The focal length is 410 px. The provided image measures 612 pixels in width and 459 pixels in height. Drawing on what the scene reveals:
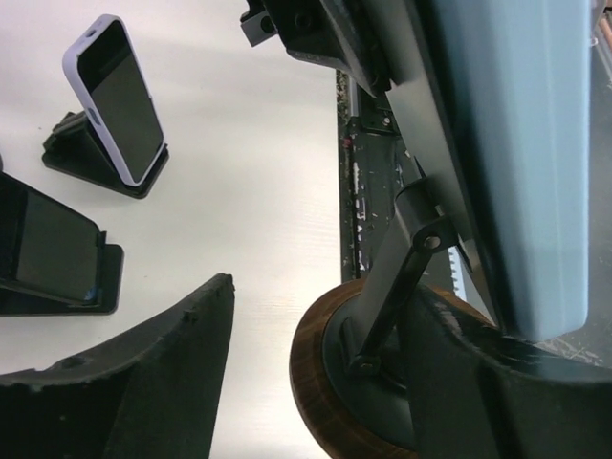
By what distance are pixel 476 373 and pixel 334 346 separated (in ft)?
0.268

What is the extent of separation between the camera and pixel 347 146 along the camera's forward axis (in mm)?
541

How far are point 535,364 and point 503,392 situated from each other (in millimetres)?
12

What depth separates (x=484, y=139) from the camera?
0.204 ft

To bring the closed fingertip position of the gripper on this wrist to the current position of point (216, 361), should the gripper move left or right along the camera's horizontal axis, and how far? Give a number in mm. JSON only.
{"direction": "left", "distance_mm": 29}

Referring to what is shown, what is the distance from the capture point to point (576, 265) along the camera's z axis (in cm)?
6.9

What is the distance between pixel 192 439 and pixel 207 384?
0.050 feet

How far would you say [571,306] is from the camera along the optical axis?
2.96 inches

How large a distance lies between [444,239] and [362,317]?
4.7cm

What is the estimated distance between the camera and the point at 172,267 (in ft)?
1.385

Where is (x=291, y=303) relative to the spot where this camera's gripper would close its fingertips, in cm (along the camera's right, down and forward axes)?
(-1.8, 5.8, 28.1)

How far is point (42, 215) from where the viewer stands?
1.032 feet

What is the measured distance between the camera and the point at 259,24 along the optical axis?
0.160 m

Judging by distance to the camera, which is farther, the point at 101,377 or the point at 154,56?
the point at 154,56

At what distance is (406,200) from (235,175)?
398 mm

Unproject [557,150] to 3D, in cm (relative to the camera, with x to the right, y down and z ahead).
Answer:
(3.8, -1.2, 6.0)

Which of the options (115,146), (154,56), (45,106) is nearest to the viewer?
(115,146)

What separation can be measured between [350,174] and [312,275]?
0.487ft

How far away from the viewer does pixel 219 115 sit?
521mm

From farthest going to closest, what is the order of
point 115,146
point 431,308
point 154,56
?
1. point 154,56
2. point 115,146
3. point 431,308

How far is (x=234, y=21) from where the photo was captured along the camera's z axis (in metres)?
0.603

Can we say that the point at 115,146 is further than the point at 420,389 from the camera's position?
Yes

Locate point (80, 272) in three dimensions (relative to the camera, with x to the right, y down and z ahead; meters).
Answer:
(-0.188, 0.036, 0.349)

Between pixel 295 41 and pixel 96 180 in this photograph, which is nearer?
pixel 295 41

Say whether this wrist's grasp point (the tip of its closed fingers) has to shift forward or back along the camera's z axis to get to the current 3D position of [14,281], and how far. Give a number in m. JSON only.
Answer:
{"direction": "forward", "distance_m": 0.133}

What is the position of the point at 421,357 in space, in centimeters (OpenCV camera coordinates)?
(3.1, 3.4, 11.0)

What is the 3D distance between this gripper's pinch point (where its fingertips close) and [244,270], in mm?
296
